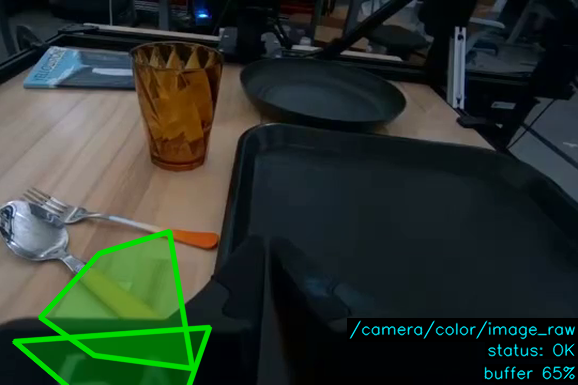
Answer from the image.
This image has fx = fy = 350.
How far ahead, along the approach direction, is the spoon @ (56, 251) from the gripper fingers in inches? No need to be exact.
5 in

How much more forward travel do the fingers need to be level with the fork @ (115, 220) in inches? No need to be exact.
7 in

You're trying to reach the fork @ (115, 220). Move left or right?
left

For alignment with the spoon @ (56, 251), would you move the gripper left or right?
left

